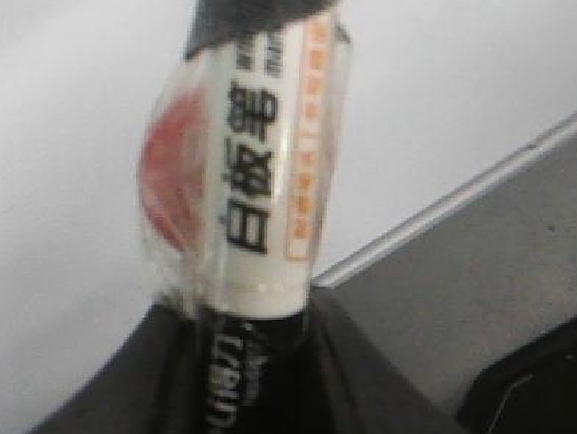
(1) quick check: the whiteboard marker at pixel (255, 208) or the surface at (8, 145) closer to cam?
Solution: The whiteboard marker at pixel (255, 208).
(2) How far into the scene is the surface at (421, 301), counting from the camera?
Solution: 113.5cm.
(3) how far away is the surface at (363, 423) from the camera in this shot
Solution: 8.2cm.
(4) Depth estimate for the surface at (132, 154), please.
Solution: 31.5cm.
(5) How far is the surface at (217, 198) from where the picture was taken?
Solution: 9.9cm.
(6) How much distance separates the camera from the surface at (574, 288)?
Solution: 109.8cm.
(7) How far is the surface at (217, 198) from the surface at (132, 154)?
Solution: 22.6cm.
